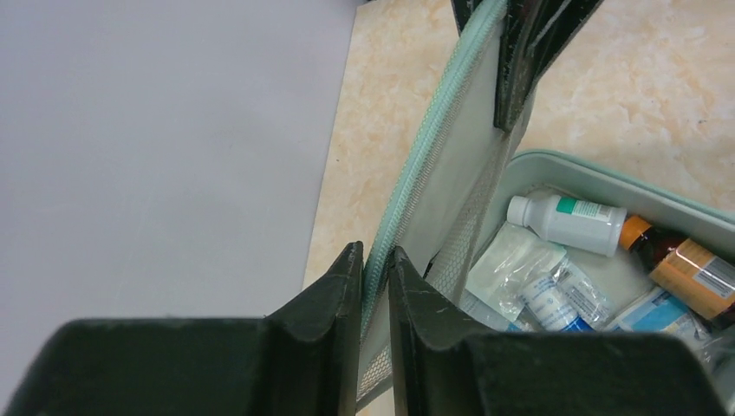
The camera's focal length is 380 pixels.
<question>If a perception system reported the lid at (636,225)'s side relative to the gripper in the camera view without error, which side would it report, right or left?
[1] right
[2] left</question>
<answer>1</answer>
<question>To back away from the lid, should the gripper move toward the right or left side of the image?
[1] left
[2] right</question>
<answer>1</answer>
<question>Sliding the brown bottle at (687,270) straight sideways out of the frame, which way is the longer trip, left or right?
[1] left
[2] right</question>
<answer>1</answer>
